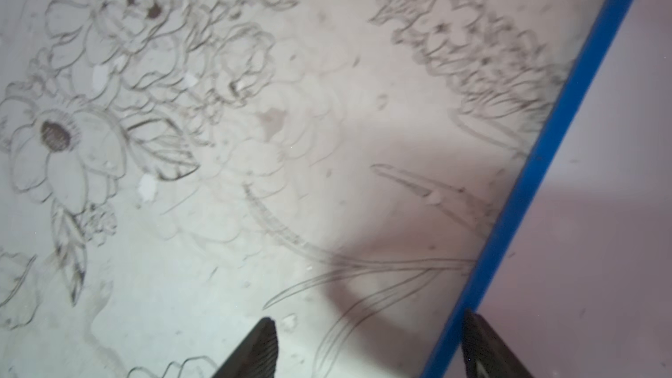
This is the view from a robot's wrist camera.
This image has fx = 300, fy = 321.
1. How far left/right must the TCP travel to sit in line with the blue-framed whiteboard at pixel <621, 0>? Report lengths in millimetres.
right: 74 mm
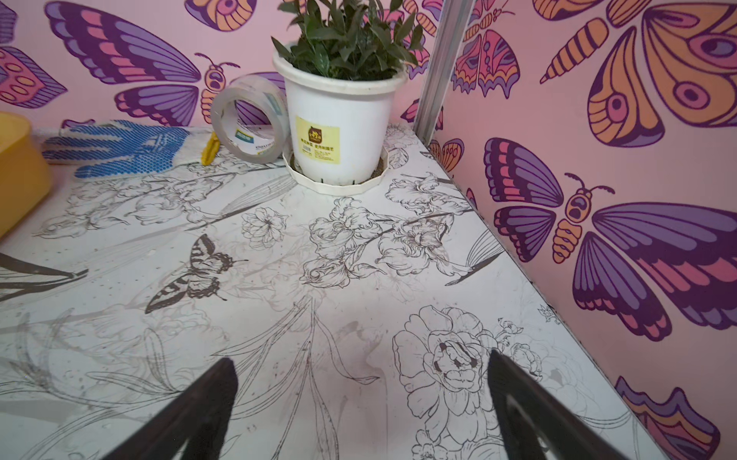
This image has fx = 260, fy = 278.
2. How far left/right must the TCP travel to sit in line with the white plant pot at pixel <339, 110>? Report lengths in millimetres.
left: 29 mm
